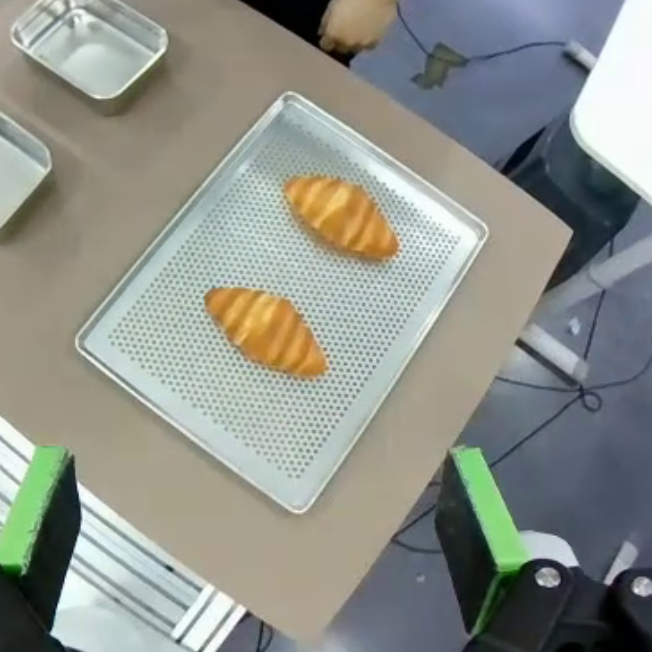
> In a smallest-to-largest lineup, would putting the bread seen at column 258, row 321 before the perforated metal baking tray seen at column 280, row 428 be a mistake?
no
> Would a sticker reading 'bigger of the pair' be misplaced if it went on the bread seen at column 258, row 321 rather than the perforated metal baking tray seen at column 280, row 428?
yes
